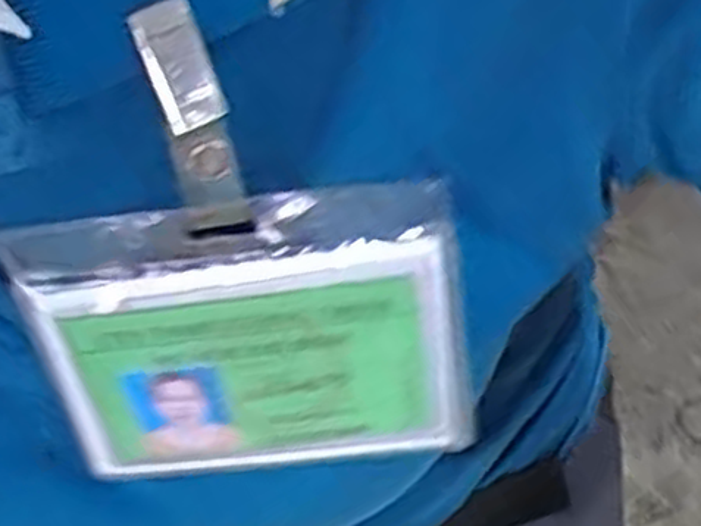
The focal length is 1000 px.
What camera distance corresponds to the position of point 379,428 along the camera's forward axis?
0.833ft

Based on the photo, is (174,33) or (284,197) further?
(284,197)

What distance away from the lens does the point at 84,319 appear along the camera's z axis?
232 mm

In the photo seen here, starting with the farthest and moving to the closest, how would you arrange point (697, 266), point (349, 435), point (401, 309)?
point (697, 266), point (349, 435), point (401, 309)

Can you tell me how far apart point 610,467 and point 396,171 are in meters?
0.436

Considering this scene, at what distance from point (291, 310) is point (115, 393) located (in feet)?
0.166

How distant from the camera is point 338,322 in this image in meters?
0.234

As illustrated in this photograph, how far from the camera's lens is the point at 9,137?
0.179m

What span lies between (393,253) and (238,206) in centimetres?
3.6

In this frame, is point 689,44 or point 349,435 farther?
point 349,435

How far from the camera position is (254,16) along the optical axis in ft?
0.597

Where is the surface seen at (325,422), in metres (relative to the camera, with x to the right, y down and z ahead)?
(-0.006, 0.040, 0.252)

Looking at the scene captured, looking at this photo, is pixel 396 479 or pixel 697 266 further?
pixel 697 266

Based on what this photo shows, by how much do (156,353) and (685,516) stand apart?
1.240m

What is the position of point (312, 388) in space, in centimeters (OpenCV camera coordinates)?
(-0.9, 3.1, 24.6)

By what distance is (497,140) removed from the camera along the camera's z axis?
0.683 feet

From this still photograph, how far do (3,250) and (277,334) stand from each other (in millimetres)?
63

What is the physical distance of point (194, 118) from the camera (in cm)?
18.3

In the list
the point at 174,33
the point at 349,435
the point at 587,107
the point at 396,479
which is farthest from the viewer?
the point at 396,479

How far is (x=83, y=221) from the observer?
21.7 centimetres

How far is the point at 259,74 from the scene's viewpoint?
7.62 inches

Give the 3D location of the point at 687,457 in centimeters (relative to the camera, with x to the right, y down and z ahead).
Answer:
(46.5, 26.9, 136.5)
